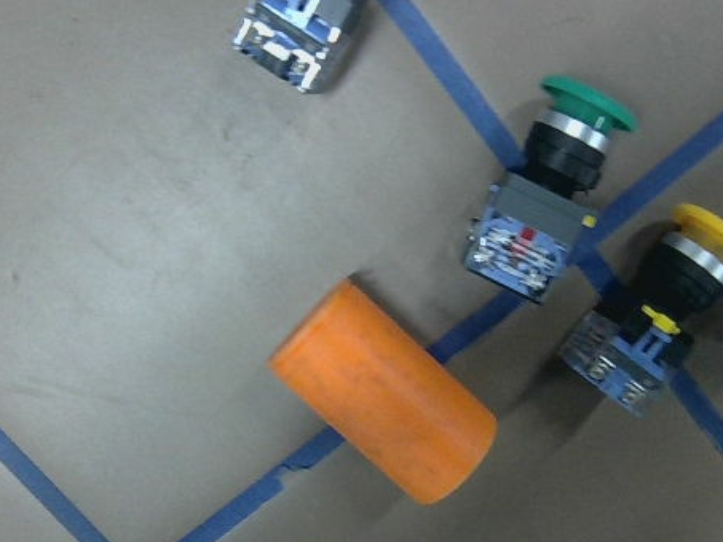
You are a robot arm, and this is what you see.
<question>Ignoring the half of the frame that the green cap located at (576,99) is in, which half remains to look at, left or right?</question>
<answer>left</answer>
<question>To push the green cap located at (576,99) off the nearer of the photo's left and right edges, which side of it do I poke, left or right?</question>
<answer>left</answer>
